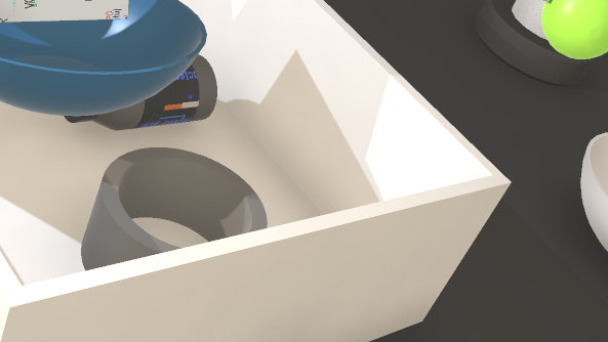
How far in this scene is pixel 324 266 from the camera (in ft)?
1.538

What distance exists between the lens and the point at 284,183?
2.171 ft

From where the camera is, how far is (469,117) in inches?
33.32

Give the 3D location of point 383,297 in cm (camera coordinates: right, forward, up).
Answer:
(4.6, 54.1, -7.2)

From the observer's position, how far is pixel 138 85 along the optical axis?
520mm

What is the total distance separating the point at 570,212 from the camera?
78.3 cm

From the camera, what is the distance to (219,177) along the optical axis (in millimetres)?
564

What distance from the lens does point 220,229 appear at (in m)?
0.576

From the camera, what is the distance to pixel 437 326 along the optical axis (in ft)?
1.994

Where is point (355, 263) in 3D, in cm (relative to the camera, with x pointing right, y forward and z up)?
(2.6, 48.8, -4.8)

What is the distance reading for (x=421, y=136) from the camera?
1.883ft
